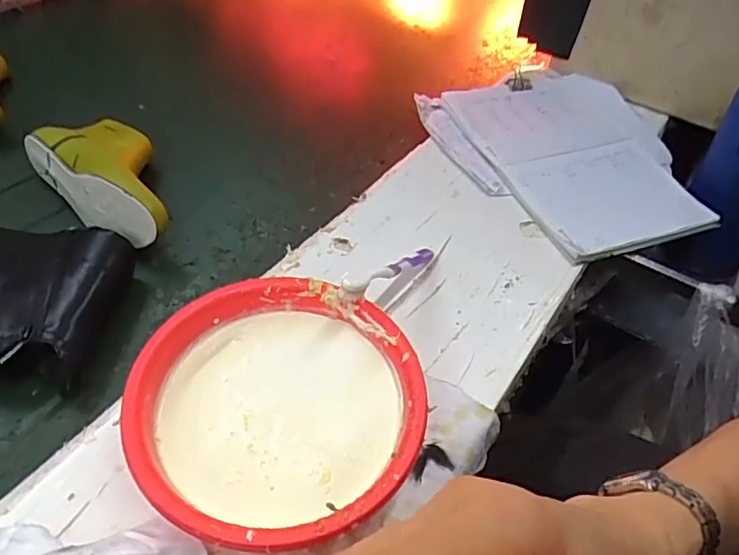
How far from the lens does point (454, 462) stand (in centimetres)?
41.3

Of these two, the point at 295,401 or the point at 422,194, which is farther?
the point at 422,194

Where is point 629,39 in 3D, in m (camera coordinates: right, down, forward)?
(0.353, -0.323, 0.748)

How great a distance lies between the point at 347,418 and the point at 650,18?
2.134 feet

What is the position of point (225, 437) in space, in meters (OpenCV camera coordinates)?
(-0.096, 0.106, 0.366)

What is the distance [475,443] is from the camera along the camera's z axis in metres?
0.425

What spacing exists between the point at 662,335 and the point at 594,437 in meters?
0.182

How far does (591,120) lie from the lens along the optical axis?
729 mm

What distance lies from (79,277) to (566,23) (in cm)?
66.7

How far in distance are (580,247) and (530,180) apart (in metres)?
0.108

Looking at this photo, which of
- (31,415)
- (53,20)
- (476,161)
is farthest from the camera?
(53,20)

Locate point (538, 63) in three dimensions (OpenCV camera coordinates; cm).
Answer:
(26.5, -33.5, 86.3)

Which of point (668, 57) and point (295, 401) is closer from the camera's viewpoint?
point (295, 401)

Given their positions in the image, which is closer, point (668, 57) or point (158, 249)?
point (158, 249)

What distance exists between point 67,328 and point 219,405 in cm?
17.2

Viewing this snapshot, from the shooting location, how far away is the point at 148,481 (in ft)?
1.051

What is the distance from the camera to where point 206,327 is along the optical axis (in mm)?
410

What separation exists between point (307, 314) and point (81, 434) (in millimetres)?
189

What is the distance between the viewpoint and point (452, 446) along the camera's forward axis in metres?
0.418

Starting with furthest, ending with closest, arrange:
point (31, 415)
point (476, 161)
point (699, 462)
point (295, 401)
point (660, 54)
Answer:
point (660, 54)
point (476, 161)
point (31, 415)
point (295, 401)
point (699, 462)

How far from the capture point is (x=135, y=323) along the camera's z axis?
524 millimetres

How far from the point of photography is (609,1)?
73.8 cm

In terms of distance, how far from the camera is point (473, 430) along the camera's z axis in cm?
43.0
